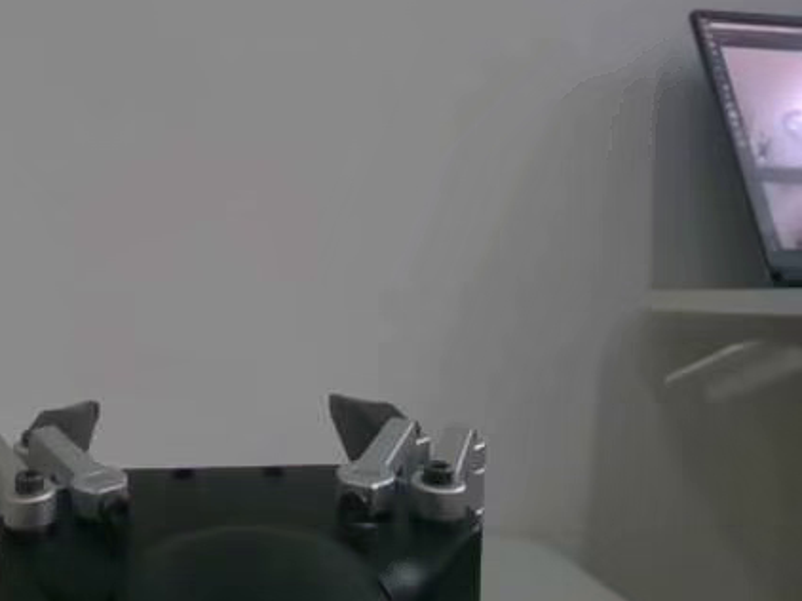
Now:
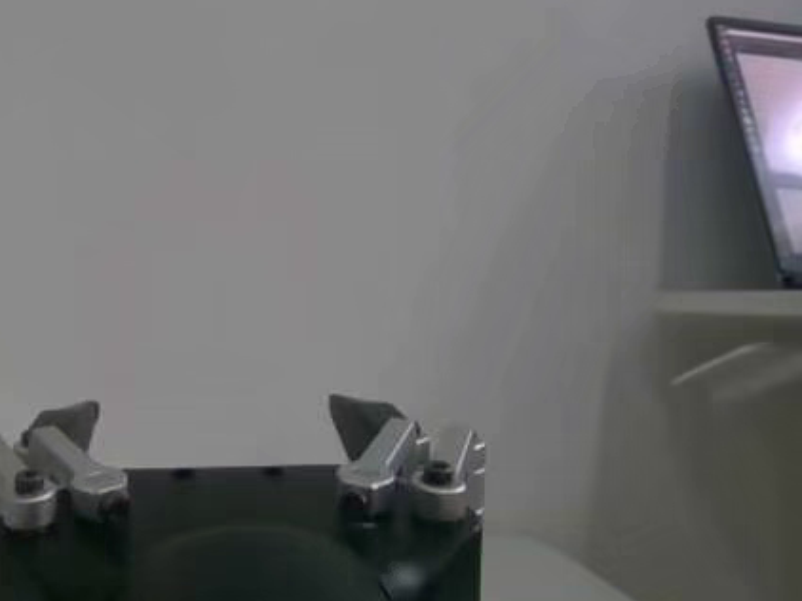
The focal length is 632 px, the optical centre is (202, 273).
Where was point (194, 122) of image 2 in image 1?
[179, 139]
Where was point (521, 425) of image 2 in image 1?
[516, 427]
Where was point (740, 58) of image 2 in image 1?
[724, 51]
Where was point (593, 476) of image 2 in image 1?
[590, 476]
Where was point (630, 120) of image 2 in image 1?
[615, 119]
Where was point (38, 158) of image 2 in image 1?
[26, 181]
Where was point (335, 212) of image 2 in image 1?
[323, 222]
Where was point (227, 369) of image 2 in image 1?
[220, 383]
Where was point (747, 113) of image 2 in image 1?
[733, 107]
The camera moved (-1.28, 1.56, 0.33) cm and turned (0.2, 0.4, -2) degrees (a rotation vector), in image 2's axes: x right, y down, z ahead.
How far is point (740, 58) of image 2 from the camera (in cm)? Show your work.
Match in image 1: (724, 51)
Lens distortion: small
Corrected for the turn = (724, 51) rotated by (-0.2, -0.4, 2) degrees = (723, 73)
Parallax in x = 723 - 740 = -17 px
Pixels from centre = 723 - 202 = 521 px
Depth = (focal length * move right - pixels from centre * move ahead) / parallax = (632 * (-1.28) - 521 * 0.33) / (-17) = (-808.96 - 171.93) / (-17) = -980.89 / (-17) = 57.7 cm
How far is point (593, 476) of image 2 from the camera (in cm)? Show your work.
Match in image 1: (590, 476)
Lens distortion: small
Corrected for the turn = (590, 476) rotated by (-0.2, -0.4, 2) degrees = (577, 491)
Parallax in x = 577 - 593 = -16 px
Pixels from centre = 577 - 202 = 375 px
Depth = (focal length * move right - pixels from centre * move ahead) / parallax = (632 * (-1.28) - 375 * 0.33) / (-16) = (-808.96 - 123.75) / (-16) = -932.71 / (-16) = 58.3 cm
